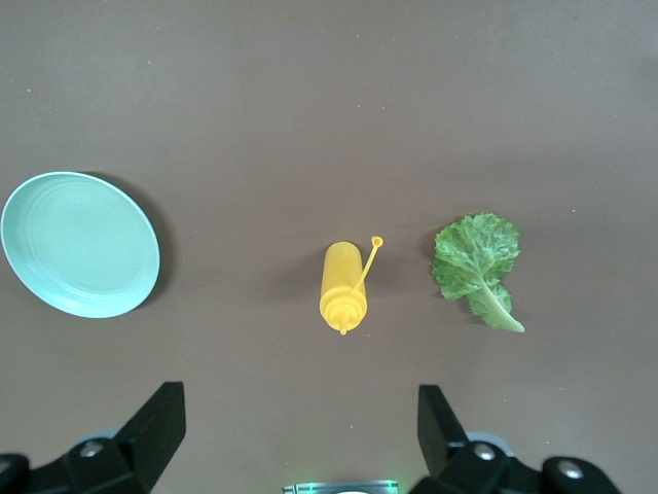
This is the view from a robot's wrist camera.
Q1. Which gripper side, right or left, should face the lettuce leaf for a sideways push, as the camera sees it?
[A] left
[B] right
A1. [B] right

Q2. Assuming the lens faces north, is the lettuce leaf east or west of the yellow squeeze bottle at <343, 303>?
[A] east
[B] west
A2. [A] east

